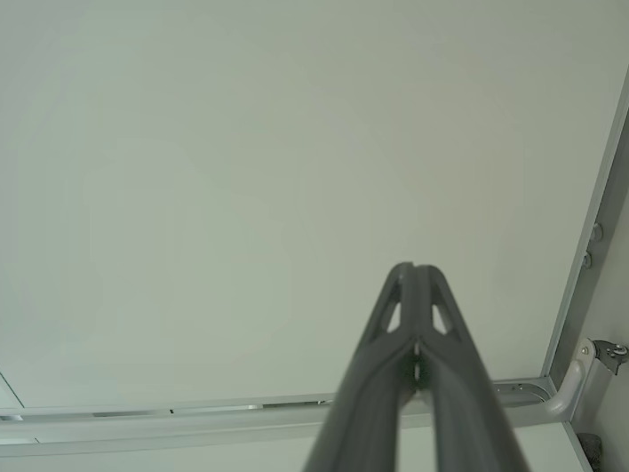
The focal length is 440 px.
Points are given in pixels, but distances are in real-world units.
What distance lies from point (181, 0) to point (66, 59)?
0.185 m

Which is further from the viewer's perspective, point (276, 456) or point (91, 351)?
point (91, 351)

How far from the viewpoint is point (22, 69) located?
26.68 inches

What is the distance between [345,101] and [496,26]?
23.9 centimetres

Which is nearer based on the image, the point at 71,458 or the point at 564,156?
the point at 564,156

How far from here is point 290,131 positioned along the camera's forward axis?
0.689 metres

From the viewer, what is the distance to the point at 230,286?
0.847m

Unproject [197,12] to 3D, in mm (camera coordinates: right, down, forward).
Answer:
(-151, -297, 618)

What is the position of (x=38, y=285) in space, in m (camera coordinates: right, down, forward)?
(-0.482, 0.089, 0.873)

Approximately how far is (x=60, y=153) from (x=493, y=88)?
65.8 cm

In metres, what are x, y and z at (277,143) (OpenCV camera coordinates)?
(-0.054, -0.142, 0.701)

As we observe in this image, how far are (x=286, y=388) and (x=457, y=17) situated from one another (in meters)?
0.797

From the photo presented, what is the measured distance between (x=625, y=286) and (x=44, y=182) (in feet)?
3.266

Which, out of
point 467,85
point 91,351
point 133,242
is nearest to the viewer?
point 467,85

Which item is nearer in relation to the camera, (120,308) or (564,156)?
(564,156)

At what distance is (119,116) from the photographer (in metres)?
0.701

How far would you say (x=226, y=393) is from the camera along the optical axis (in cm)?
100.7

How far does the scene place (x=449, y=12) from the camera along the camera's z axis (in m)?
0.574

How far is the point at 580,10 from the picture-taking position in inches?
21.56

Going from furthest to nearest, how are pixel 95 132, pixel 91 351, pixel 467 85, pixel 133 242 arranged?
pixel 91 351, pixel 133 242, pixel 95 132, pixel 467 85

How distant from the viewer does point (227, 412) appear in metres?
0.986

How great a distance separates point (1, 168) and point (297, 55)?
19.25 inches

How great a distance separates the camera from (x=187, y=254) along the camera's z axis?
2.673ft
